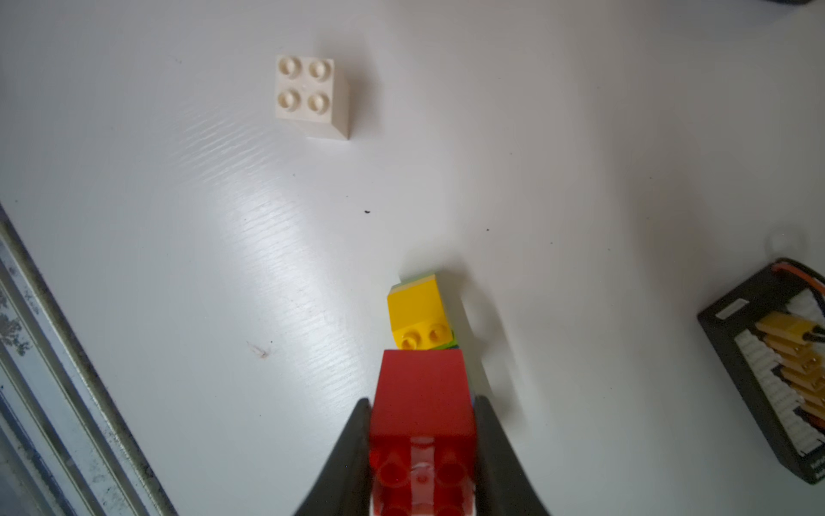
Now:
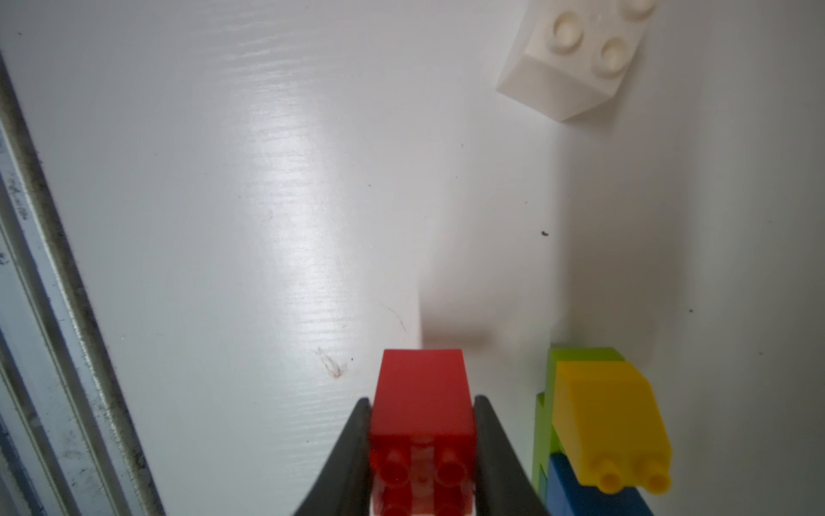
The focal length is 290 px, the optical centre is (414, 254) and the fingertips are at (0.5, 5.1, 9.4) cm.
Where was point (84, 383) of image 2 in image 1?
[95, 418]
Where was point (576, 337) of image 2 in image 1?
[412, 268]
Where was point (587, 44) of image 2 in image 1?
[303, 103]
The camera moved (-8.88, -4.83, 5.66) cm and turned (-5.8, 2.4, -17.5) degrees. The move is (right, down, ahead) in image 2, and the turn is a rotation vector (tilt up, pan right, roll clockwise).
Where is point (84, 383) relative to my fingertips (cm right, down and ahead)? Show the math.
Same point in image 1: (95, 418)
Lens distortion: small
With the camera's turn undone = (95, 418) rotated by (5.8, -2.4, 17.5) degrees = (47, 284)
Parallax in y = 284 − 383 = -99 px
Pixels from centre = 284 − 254 = 30 px
Depth = (focal length × move down − pixels from centre × move ahead) ÷ parallax = (290 × (-4.83) − 30 × 5.66) ÷ (-99) = (-1400.7 − 169.8) ÷ (-99) = -1570.5 ÷ (-99) = 15.9 cm
Right of the camera ≈ -18.2 cm
Down from the camera ≈ 6.6 cm
From the fingertips = (right, down, depth) − fingertips = (-18.2, 6.6, 15.9) − (0.5, 5.1, 9.4) = (-18.7, 1.5, 6.5) cm
Between the fingers? no
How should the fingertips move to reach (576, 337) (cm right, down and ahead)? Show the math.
Same point in image 1: (412, 268)
Lens distortion: small
With the camera's turn undone = (412, 268) rotated by (5.8, -2.4, 17.5) degrees = (400, 236)
Parallax in x = 400 − 576 = -176 px
Pixels from centre = 400 − 414 = -14 px
Depth = (focal length × move right − pixels from centre × move ahead) ÷ parallax = (290 × (-8.88) − (-14) × 5.66) ÷ (-176) = (-2575.2 − (-79.24)) ÷ (-176) = -2495.96 ÷ (-176) = 14.2 cm
Right of the camera ≈ 7.9 cm
Down from the camera ≈ 3.8 cm
From the fingertips = (right, down, depth) − fingertips = (7.9, 3.8, 14.2) − (0.5, 5.1, 9.4) = (7.4, -1.3, 4.8) cm
Between the fingers? no
